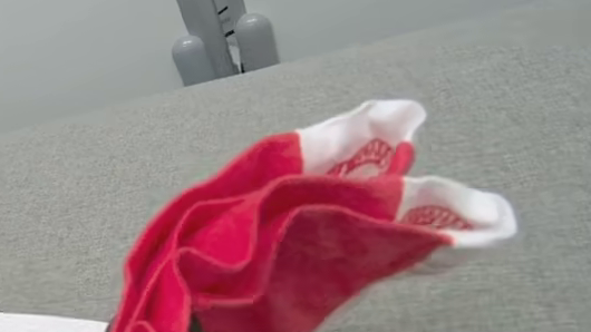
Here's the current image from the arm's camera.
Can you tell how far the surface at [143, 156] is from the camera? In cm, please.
32.9 cm
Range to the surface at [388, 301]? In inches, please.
9.2 in
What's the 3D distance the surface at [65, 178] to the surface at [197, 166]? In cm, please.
9.0 cm
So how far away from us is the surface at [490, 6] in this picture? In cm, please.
64.0 cm
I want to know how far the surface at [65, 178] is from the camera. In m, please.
0.328 m
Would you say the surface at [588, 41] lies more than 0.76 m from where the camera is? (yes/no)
no
